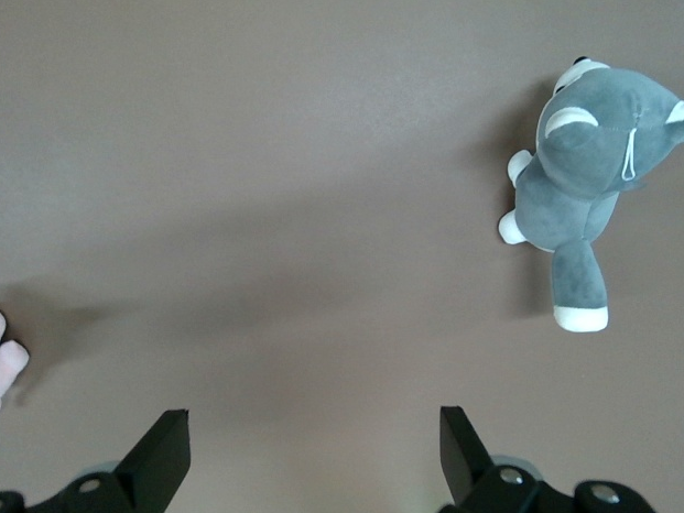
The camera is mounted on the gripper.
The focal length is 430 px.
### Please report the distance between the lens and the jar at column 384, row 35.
I don't see any jar in this image.

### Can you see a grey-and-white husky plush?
Yes.

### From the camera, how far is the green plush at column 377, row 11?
I'd need a view that shows the green plush, and this one doesn't.

